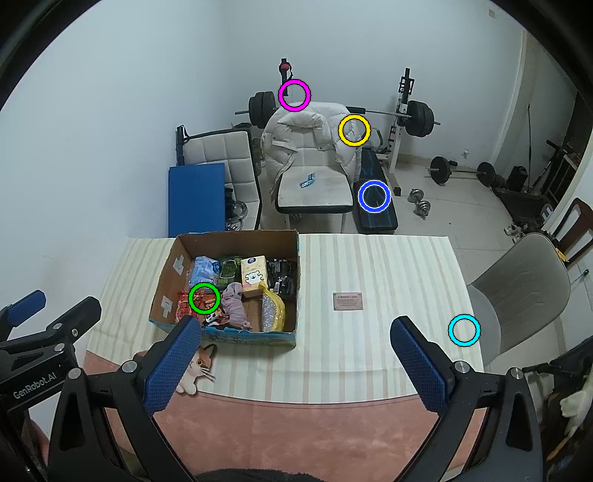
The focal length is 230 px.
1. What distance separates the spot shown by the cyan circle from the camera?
approximately 46.3cm
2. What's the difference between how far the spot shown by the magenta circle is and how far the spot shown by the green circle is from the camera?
approximately 115.6cm
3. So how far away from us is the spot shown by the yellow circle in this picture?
approximately 121.4cm
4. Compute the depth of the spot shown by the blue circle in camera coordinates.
approximately 162.7cm
